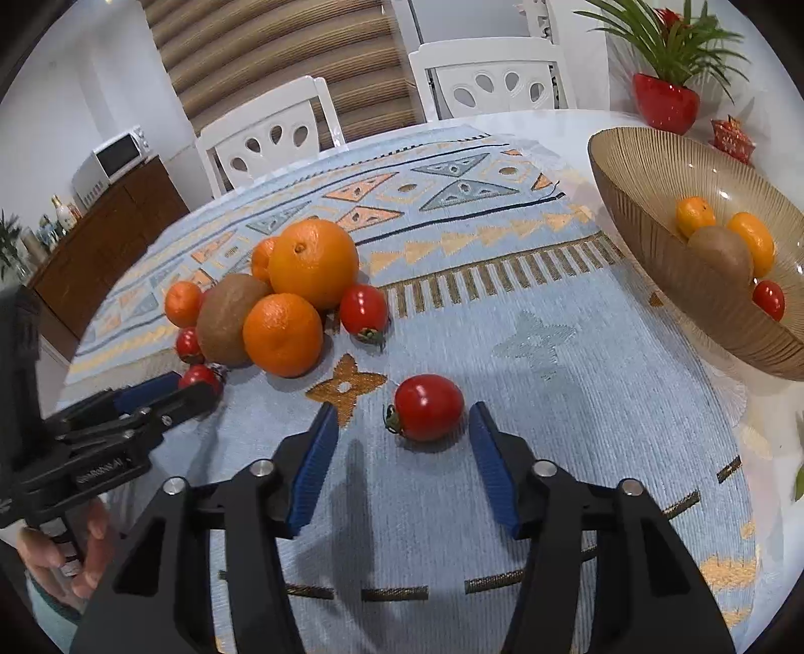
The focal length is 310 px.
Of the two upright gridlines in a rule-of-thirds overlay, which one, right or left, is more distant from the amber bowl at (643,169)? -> left
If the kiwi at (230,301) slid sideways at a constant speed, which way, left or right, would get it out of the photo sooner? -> left
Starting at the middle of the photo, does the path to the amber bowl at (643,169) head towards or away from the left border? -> away from
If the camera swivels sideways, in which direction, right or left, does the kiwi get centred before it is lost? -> left
